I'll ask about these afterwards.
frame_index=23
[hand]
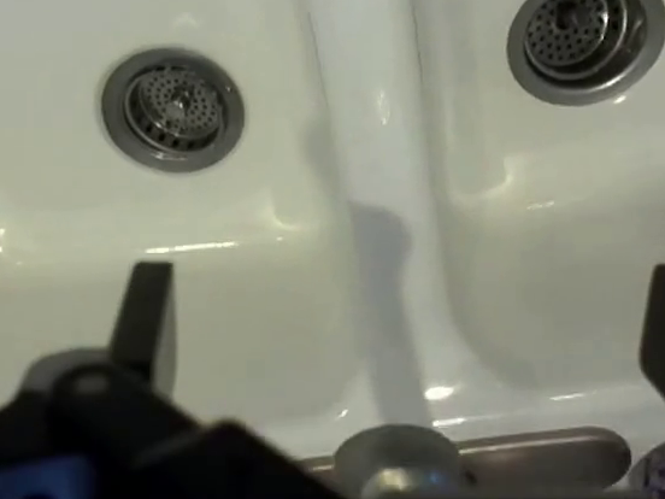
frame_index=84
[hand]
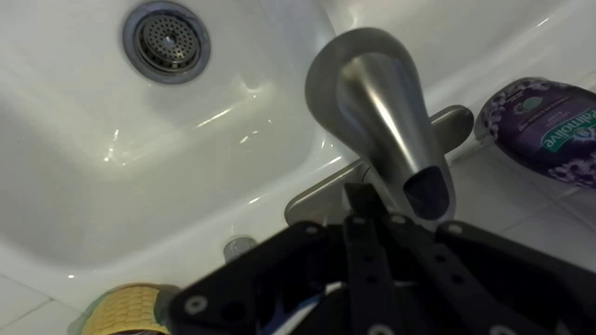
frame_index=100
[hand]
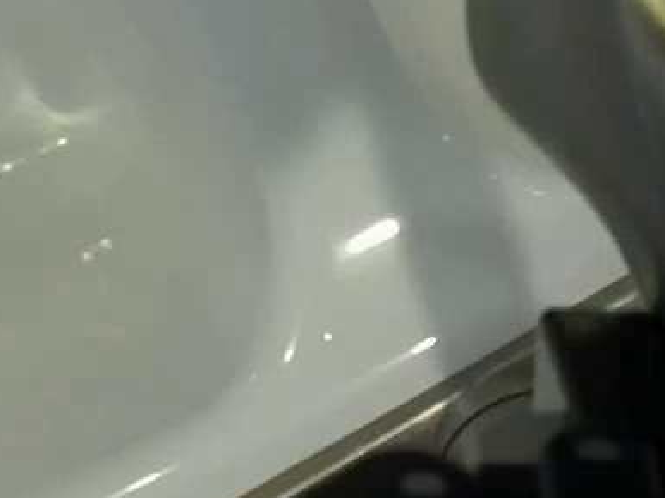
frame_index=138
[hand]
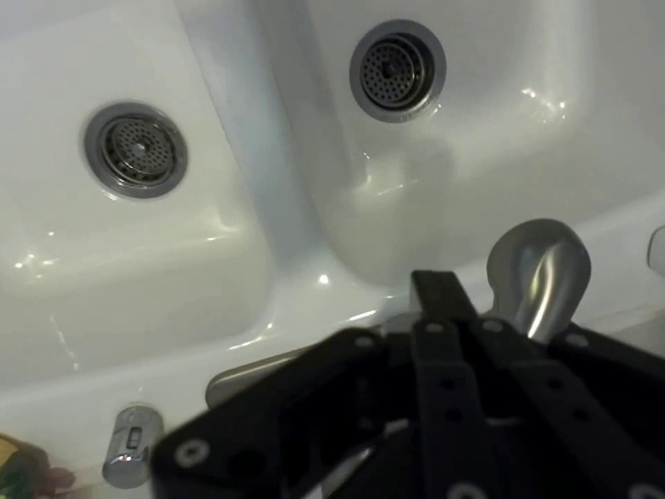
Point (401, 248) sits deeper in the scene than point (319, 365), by 43.7cm.
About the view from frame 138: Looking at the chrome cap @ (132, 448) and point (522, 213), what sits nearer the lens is the chrome cap @ (132, 448).
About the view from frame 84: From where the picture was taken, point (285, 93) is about 51.6cm away.
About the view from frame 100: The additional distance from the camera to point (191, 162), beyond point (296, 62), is 14.0cm.
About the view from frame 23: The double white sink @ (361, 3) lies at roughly 45.8cm from the camera.
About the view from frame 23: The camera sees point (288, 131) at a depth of 70.5cm.
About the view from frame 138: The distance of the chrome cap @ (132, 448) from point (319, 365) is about 42.1cm.
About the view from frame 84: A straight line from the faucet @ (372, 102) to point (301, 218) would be 30.5cm long.
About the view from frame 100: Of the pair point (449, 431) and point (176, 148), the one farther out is point (176, 148).
